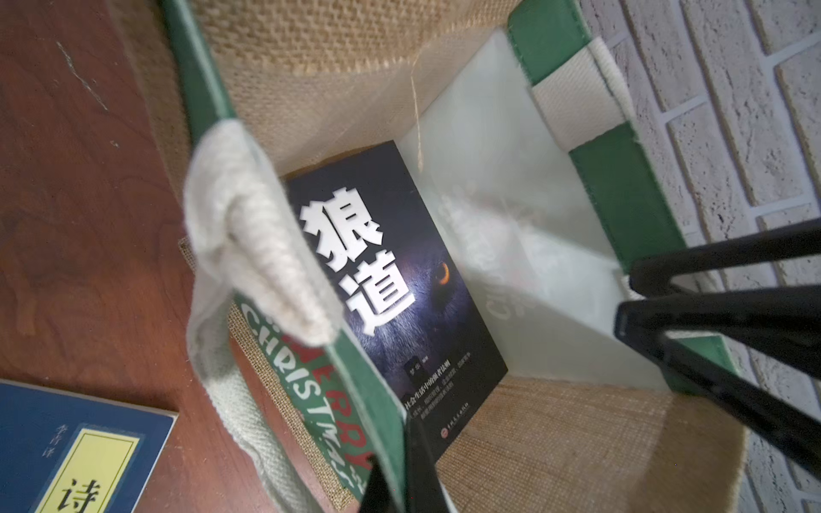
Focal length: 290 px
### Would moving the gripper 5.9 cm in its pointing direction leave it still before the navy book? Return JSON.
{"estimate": false}

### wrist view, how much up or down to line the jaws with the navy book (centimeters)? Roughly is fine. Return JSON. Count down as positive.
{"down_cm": 9}

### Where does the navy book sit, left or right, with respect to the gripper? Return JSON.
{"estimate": "left"}

